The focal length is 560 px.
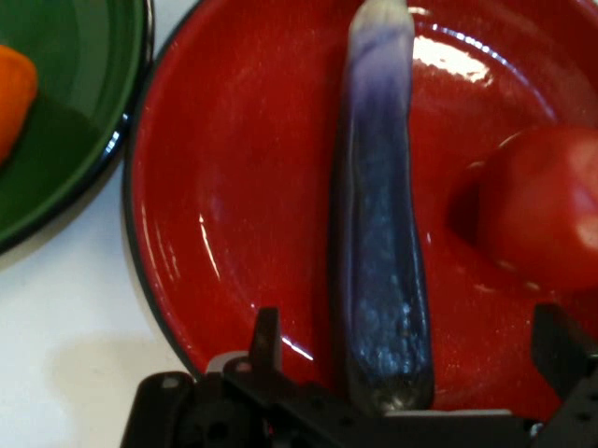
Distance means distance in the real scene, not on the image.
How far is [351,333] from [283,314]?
0.133 ft

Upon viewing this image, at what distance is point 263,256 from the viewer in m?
0.26

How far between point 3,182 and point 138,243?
0.250 ft

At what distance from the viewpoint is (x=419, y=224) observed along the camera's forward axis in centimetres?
27.1

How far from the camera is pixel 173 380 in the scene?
121 mm

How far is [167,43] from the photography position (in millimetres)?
237

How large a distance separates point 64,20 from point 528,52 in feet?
0.73

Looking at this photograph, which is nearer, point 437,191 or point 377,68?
point 377,68

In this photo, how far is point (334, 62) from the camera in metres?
0.28

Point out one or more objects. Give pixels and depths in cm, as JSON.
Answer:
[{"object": "eggplant", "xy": [378, 234], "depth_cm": 23.0}, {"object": "tomato", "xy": [541, 215], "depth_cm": 22.7}]

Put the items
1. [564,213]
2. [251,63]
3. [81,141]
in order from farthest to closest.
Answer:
[251,63] > [81,141] > [564,213]

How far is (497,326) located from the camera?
0.27 metres

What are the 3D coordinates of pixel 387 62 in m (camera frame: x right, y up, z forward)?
(0.037, 0.069, 0.242)

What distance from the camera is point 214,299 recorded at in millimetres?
243

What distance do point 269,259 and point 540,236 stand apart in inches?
4.53

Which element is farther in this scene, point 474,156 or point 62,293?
point 474,156

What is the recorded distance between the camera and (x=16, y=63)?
222mm

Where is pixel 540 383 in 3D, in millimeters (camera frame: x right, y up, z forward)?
(110, -73, 260)
